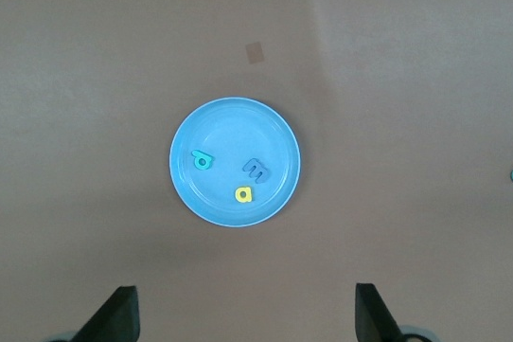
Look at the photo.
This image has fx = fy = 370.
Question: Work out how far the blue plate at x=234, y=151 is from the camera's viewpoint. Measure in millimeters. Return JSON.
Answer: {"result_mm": 574}

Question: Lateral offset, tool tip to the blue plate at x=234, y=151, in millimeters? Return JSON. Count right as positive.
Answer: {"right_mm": -49}

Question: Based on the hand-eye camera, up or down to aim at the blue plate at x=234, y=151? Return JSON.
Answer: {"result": "up"}

